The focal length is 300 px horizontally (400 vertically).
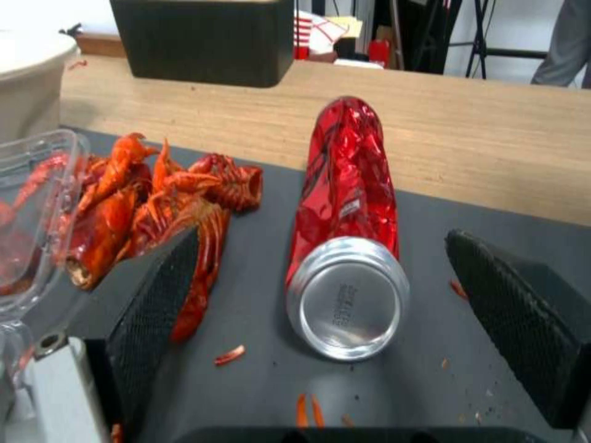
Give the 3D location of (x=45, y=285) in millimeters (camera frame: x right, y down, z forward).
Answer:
(-130, 25, 153)

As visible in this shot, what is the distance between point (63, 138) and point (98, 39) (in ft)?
1.25

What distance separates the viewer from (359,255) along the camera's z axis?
11.8 centimetres

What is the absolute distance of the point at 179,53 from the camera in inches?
15.33

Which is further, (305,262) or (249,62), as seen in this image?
(249,62)

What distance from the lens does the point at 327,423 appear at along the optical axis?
5.25 inches

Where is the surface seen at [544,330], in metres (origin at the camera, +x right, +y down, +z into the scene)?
(0.063, 0.021, 0.074)

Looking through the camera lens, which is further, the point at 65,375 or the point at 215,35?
the point at 215,35

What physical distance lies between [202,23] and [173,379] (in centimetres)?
32.6

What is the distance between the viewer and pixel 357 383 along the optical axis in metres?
0.14

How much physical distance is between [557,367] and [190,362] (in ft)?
0.48

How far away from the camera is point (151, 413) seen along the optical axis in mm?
137

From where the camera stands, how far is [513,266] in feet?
0.29

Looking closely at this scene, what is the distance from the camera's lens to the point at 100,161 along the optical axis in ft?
0.69

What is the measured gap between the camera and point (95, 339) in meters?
0.07

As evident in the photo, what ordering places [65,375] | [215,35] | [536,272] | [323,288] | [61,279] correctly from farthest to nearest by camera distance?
[215,35], [61,279], [323,288], [536,272], [65,375]

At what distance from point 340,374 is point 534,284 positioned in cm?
9.0

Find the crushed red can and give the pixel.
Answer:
[348, 203]
